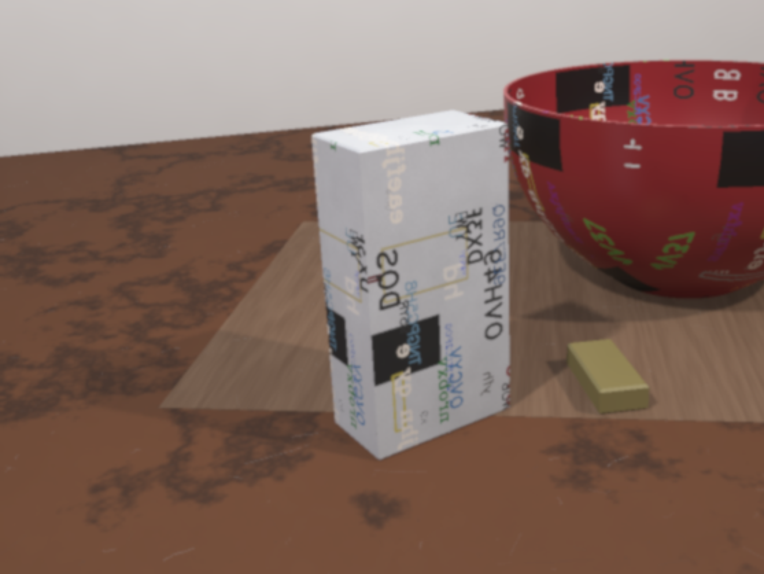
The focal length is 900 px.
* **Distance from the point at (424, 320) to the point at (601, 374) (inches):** 3.6
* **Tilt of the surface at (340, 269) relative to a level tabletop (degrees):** 90
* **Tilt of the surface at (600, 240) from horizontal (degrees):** 55
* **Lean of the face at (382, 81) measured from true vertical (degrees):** 0
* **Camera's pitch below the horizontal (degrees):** 22
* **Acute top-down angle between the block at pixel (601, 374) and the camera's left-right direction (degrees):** 84
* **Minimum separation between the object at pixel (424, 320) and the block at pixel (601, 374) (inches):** 1.4
